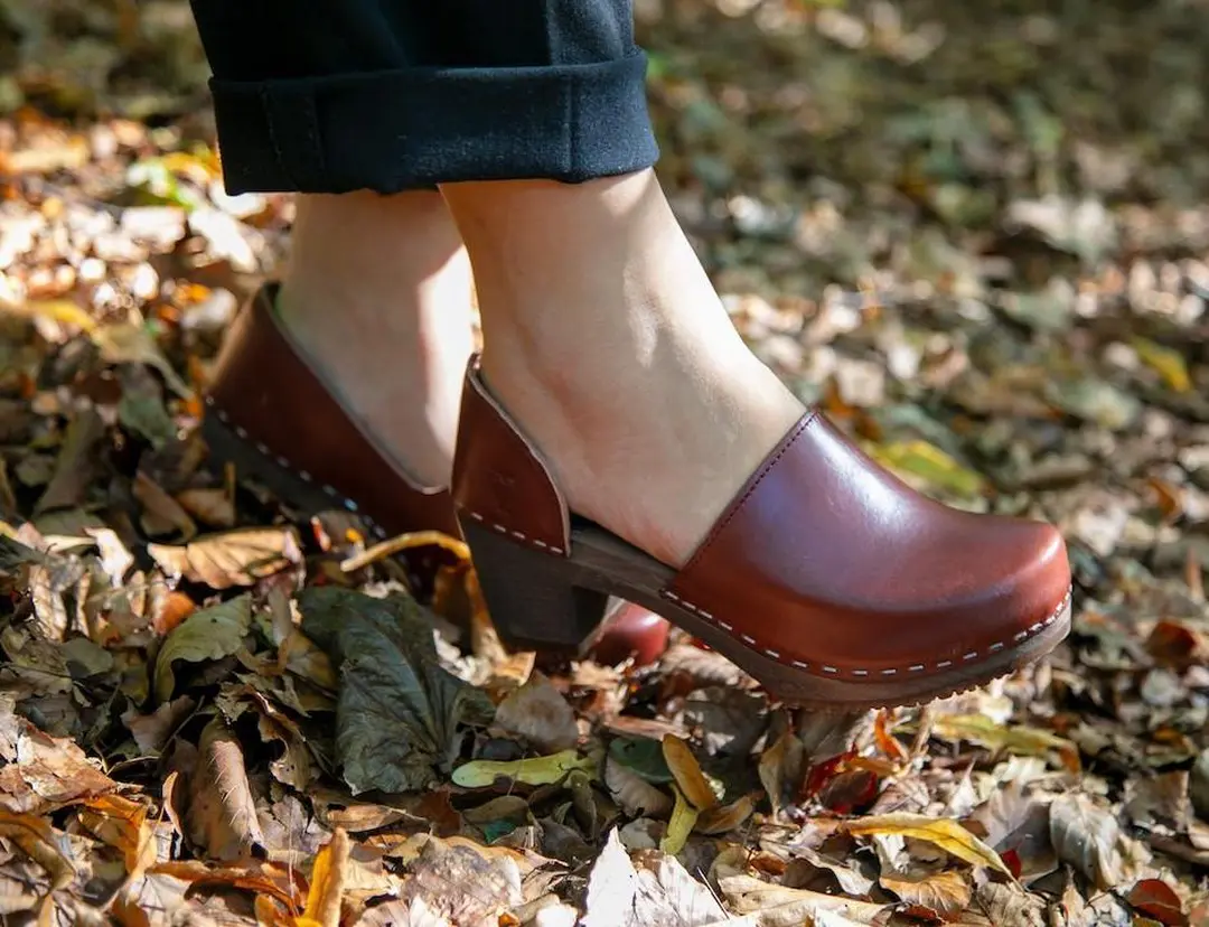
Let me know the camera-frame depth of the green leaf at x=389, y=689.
About 87.7 centimetres from the camera.
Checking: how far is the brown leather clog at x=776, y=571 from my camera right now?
Depth: 86.7 centimetres.
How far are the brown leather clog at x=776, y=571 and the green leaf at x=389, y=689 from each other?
They're about 17.1 centimetres apart.
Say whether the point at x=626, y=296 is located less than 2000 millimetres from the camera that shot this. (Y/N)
Y
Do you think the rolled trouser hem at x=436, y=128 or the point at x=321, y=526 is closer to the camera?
Pretty sure it's the rolled trouser hem at x=436, y=128.
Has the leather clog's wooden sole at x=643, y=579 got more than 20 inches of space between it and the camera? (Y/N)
Y
